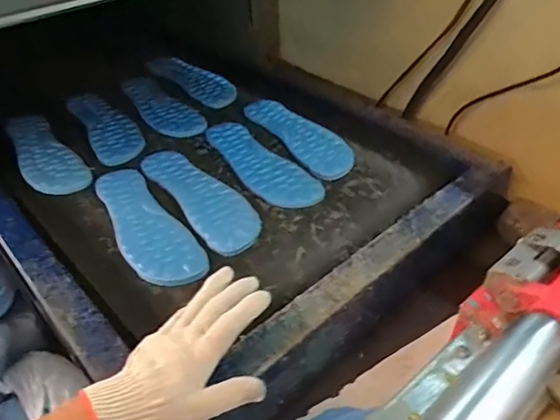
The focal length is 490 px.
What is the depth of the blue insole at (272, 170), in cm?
73.2
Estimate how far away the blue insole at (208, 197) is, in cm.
67.9
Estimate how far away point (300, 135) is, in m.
0.79
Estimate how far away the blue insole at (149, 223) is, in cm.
63.4
